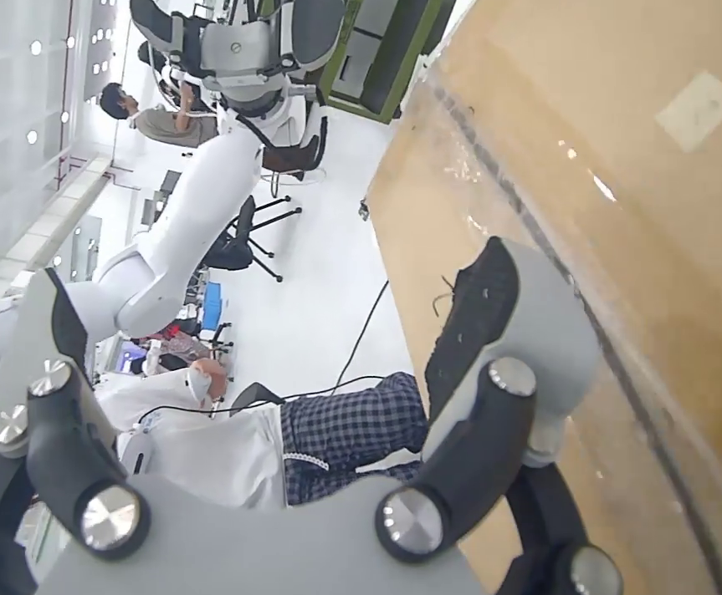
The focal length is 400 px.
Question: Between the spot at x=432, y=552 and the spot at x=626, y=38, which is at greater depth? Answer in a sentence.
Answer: Out of the spot at x=432, y=552 and the spot at x=626, y=38, the one further from the camera is the spot at x=626, y=38.

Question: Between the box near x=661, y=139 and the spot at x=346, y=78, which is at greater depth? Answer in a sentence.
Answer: Out of the box near x=661, y=139 and the spot at x=346, y=78, the one further from the camera is the spot at x=346, y=78.

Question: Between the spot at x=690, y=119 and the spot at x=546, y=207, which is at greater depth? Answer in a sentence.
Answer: Out of the spot at x=690, y=119 and the spot at x=546, y=207, the one further from the camera is the spot at x=546, y=207.

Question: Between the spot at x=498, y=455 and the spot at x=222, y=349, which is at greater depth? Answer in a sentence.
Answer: Out of the spot at x=498, y=455 and the spot at x=222, y=349, the one further from the camera is the spot at x=222, y=349.

